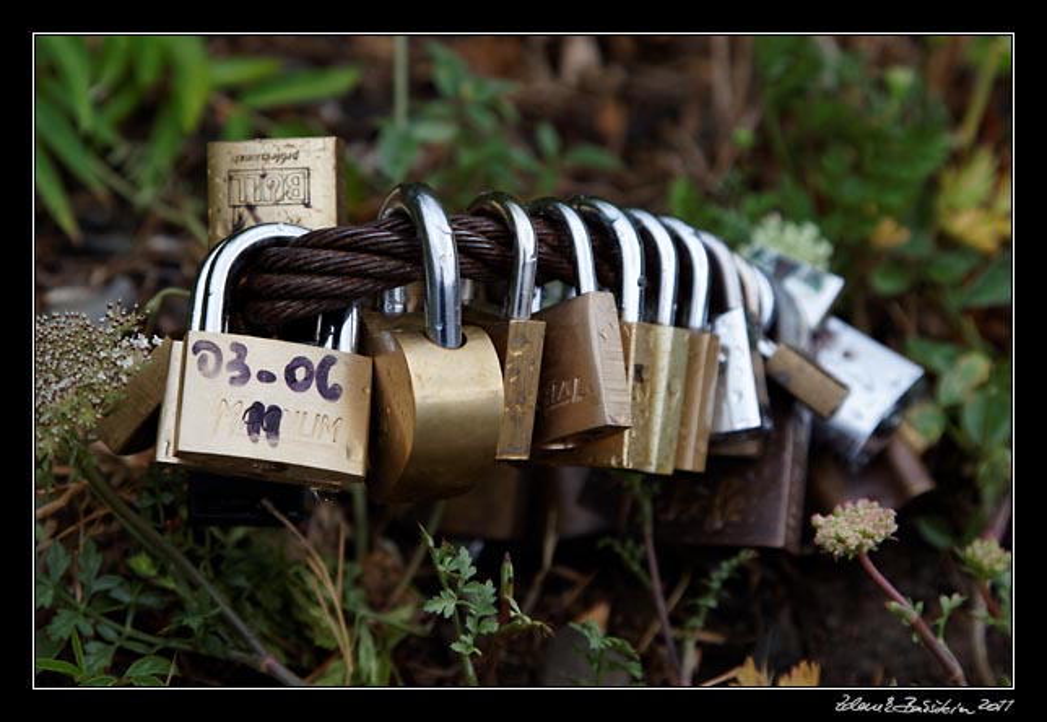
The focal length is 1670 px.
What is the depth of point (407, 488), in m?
0.454
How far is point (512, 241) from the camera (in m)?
0.470
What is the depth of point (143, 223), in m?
0.709
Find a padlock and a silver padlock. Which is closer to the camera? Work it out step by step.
Padlock: at (430, 376), depth ≈ 43.8 cm
Silver padlock: at (734, 353), depth ≈ 50.6 cm
Compare the depths: 43.8 < 50.6
Closer: padlock
